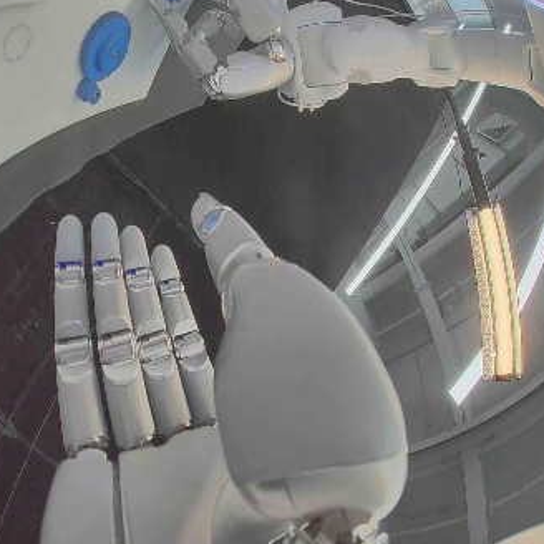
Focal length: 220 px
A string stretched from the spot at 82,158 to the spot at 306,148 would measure seven hundred seventy-five millimetres.
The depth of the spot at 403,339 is two thousand three hundred sixty millimetres.
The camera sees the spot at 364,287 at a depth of two thousand nine hundred sixty-two millimetres.
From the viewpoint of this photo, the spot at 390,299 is two thousand seven hundred twenty-five millimetres away.
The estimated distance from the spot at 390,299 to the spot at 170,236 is two thousand seven hundred fifty-one millimetres.
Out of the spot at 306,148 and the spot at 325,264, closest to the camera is the spot at 306,148.
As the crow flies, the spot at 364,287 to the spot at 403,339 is seven hundred ninety-seven millimetres.
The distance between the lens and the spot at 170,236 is eight hundred fourteen millimetres.
